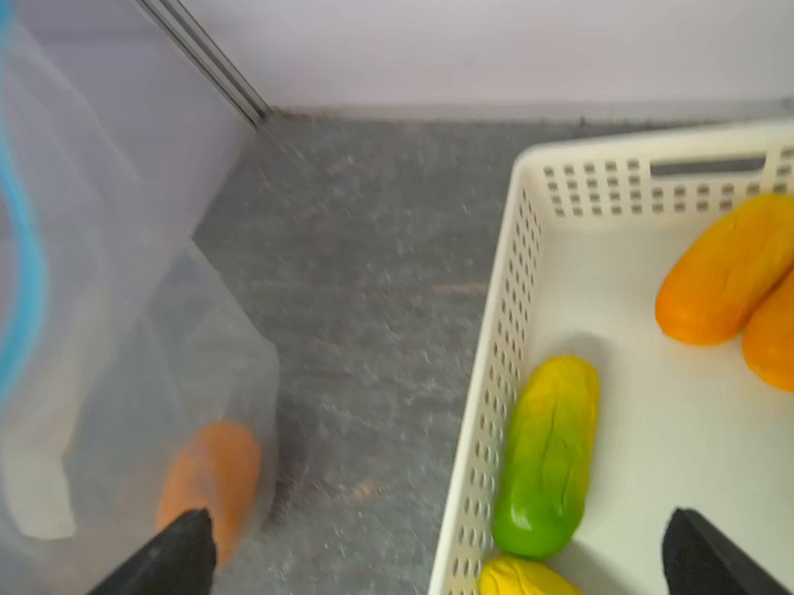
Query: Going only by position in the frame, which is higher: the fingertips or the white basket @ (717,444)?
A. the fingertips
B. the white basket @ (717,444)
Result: B.
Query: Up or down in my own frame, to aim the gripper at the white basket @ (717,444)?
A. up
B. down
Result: B.
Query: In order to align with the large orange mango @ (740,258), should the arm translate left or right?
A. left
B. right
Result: B.
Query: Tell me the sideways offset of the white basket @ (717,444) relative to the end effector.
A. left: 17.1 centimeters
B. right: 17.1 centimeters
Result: B.
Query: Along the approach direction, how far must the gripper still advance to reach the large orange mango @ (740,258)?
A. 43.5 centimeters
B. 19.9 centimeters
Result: B.
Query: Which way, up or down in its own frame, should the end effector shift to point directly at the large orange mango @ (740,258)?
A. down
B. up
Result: A.
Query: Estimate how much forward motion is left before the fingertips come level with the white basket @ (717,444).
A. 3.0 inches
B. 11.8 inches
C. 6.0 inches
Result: C.
